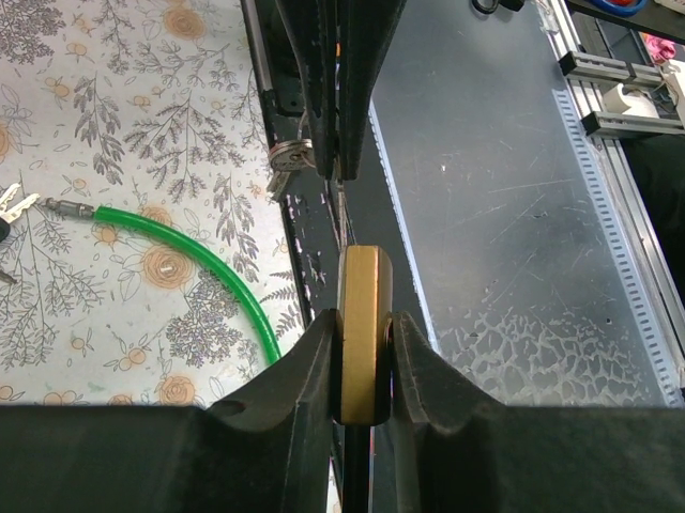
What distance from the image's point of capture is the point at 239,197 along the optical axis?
0.44 metres

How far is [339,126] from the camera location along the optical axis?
0.13 m

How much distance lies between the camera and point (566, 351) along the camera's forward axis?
0.54m

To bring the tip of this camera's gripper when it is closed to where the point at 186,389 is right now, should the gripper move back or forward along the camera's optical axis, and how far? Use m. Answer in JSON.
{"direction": "forward", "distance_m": 0.226}

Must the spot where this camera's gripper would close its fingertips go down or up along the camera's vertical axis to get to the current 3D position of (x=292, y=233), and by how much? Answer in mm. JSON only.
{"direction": "up", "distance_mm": 43}

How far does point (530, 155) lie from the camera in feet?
2.06

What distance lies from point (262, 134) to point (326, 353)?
1.329 feet

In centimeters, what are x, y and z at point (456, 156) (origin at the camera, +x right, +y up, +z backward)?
(14.3, 12.5, -57.0)

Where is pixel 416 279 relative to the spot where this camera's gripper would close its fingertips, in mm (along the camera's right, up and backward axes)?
(72, -4, -339)

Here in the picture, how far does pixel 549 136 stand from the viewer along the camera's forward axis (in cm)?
66.0

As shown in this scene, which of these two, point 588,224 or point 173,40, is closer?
point 173,40

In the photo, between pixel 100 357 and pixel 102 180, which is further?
pixel 102 180

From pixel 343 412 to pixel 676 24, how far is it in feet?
4.34

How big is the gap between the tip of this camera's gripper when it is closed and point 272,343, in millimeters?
268

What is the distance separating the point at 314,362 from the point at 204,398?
311 millimetres

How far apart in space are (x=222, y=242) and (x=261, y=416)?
14.52 inches

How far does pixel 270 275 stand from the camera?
0.43 meters

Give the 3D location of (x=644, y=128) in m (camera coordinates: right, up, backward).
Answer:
(0.508, 0.215, -0.737)

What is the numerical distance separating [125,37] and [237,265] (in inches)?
9.68

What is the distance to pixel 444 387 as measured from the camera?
0.275 ft

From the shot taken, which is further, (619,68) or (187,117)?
(619,68)

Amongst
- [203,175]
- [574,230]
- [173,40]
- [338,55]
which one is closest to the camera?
[338,55]

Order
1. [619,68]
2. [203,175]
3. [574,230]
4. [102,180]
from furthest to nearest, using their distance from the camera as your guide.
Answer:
[619,68]
[574,230]
[203,175]
[102,180]

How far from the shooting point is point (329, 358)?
10.6cm

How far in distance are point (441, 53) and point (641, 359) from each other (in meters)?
0.49

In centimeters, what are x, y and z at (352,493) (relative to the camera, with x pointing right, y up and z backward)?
(0.3, -5.6, -10.8)

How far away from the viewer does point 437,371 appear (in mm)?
93
